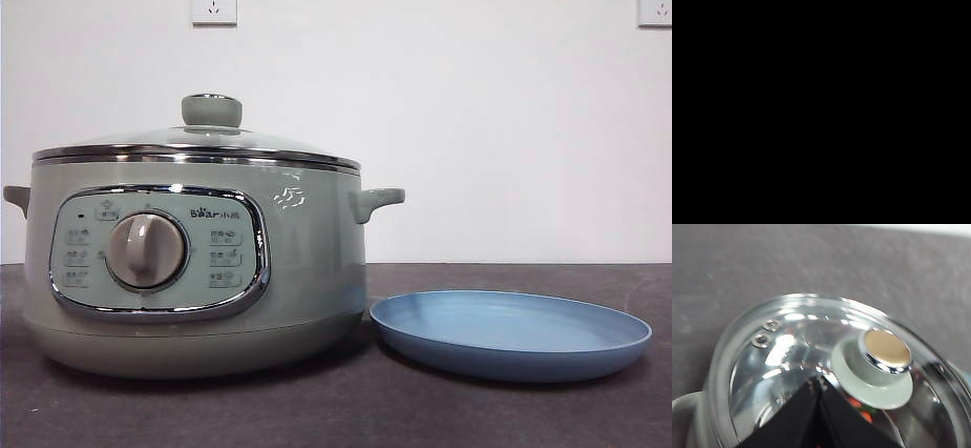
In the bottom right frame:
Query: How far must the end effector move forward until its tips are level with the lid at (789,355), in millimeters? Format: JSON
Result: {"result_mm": 206}
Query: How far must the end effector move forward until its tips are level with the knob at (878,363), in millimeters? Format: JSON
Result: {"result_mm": 109}
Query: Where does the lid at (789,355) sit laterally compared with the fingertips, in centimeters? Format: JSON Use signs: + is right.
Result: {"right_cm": -2.8}
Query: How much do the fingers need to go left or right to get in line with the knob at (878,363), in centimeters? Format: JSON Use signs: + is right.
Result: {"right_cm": 4.3}
